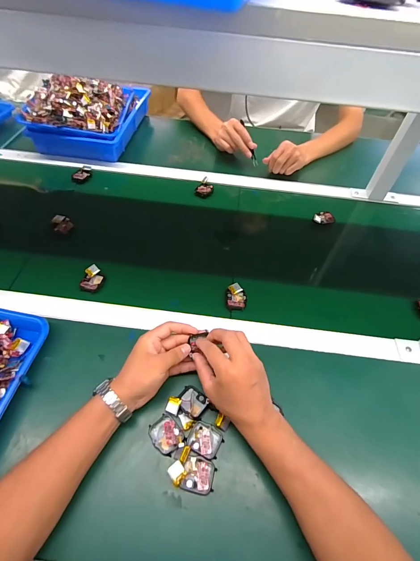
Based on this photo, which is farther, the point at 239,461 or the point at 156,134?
the point at 156,134

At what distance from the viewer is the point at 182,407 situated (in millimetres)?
422

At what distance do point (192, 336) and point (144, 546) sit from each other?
24.9 cm

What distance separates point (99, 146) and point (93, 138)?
0.024m

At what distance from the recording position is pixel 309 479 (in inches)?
13.37

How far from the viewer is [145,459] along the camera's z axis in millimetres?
392

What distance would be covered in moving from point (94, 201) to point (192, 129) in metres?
0.452

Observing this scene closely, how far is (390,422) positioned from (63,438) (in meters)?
0.442

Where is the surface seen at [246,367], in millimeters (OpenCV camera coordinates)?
(45, 108, 370)

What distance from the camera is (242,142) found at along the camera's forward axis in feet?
2.468

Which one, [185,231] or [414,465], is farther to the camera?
[185,231]

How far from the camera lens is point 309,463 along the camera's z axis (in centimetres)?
34.7

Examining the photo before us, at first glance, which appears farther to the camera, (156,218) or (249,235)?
(249,235)

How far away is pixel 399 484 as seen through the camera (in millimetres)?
394

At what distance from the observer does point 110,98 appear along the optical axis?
0.818 meters

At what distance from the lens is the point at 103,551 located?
33.1cm

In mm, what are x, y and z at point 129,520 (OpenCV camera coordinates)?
(-95, 285, 352)

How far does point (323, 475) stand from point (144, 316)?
1.688 ft

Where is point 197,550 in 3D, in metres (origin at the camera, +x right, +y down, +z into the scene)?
(-0.015, 0.311, 0.343)

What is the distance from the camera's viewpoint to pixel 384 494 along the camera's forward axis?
388 mm

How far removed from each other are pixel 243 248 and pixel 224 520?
0.991 m

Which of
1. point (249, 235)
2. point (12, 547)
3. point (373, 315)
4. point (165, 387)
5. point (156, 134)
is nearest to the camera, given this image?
point (12, 547)

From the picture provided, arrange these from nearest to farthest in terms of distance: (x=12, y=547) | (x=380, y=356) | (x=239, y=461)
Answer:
(x=12, y=547) → (x=239, y=461) → (x=380, y=356)
